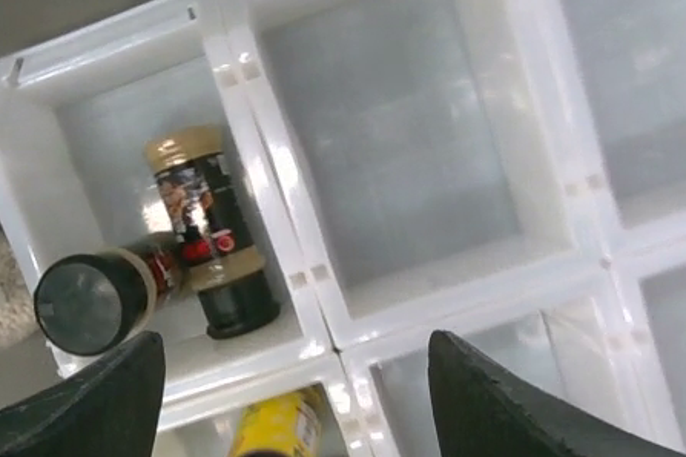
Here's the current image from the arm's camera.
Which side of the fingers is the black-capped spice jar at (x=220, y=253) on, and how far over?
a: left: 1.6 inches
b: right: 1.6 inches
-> a
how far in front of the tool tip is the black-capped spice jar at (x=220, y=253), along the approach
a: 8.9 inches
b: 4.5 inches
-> b
